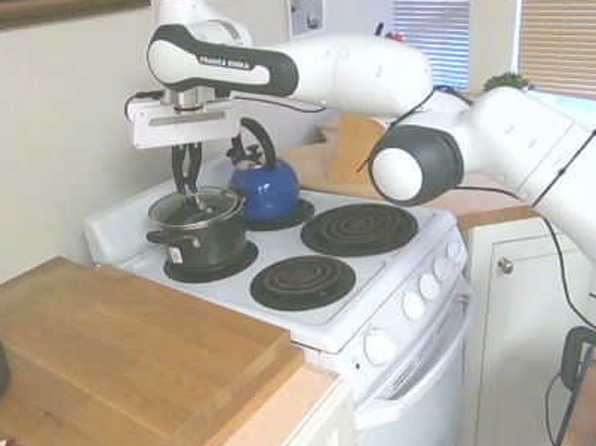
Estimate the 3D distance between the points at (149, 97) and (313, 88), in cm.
34.9
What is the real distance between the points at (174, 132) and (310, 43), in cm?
35.6
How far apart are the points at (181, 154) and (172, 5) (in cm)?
26.4
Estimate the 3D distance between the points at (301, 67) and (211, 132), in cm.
33.6
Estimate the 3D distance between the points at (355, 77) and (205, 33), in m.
0.260
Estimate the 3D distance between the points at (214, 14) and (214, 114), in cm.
19.0
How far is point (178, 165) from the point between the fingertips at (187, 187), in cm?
5.7
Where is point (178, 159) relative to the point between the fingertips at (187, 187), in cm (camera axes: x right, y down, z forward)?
-0.7, -5.0, -4.5
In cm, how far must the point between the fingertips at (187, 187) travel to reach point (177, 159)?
6.8
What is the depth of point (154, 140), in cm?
102.8
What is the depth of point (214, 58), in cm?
81.8
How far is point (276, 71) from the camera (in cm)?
78.3
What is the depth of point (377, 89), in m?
0.749
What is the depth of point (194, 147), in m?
1.077
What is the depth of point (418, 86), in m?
0.740
